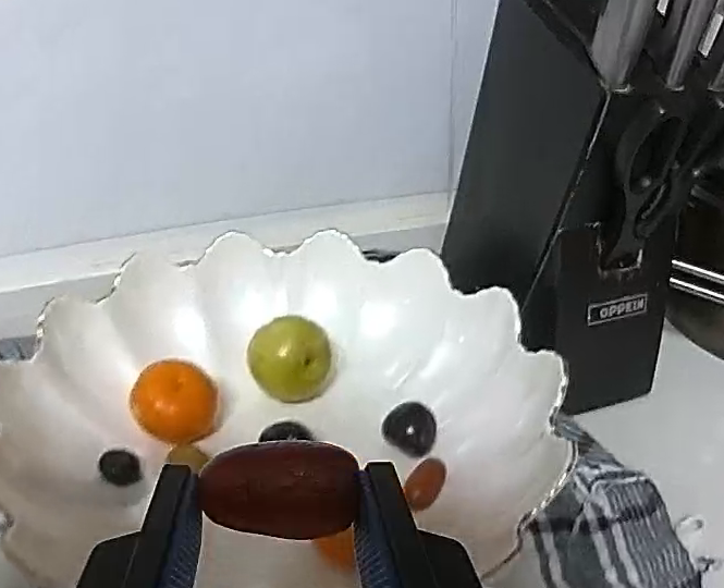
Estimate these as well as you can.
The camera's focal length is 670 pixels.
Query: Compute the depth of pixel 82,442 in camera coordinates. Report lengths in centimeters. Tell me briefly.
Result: Somewhere near 33.3 cm.
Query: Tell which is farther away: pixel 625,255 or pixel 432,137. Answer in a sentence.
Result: My answer is pixel 432,137.
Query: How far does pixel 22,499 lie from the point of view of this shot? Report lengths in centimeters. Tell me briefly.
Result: 26.5 cm, roughly.
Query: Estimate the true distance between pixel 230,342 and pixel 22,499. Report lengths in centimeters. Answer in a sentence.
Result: The distance is about 17.4 cm.
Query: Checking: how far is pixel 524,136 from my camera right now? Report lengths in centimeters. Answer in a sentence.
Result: Pixel 524,136 sits about 34.1 cm away.
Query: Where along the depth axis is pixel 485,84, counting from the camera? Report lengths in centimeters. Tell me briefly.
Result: 37.2 cm, roughly.
